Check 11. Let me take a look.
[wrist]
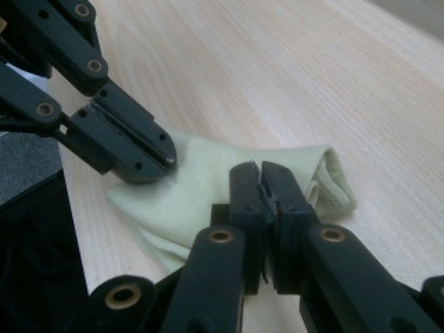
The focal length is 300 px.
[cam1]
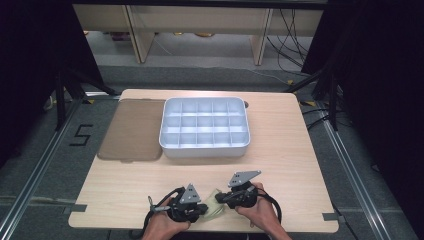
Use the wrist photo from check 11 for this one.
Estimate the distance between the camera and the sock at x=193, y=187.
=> 106 millimeters
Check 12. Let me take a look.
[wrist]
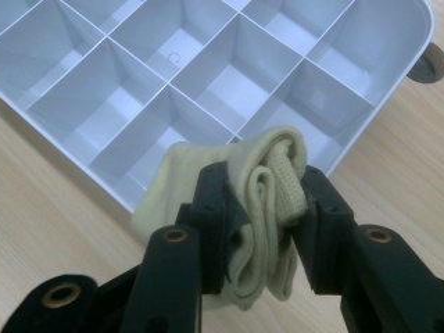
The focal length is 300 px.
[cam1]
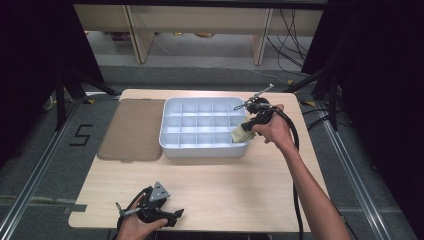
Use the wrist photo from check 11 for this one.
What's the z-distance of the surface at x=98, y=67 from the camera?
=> 122 millimeters
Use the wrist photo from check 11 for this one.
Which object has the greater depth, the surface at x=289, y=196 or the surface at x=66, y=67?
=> The surface at x=66, y=67
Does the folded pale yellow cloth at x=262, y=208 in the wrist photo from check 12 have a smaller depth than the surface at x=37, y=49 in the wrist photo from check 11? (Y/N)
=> Y
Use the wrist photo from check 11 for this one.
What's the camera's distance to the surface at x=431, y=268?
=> 109 millimeters
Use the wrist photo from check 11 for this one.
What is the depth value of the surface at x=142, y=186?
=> 118 millimeters
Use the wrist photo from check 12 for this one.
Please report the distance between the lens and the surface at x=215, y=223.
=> 75 millimeters
